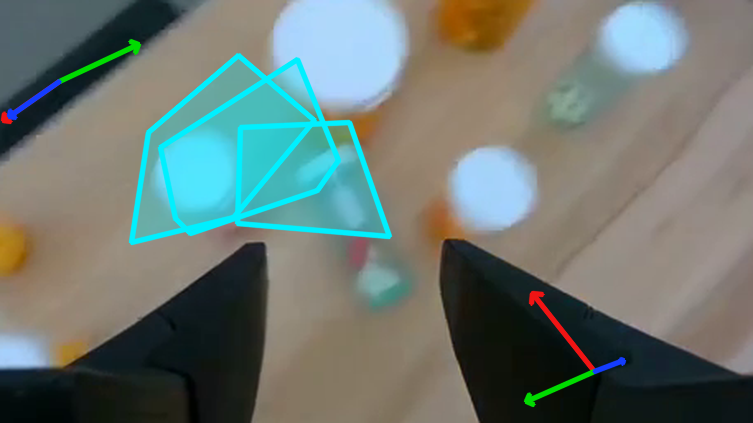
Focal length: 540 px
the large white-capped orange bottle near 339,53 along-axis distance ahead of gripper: 7.9 cm.
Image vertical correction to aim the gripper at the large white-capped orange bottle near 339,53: Up.
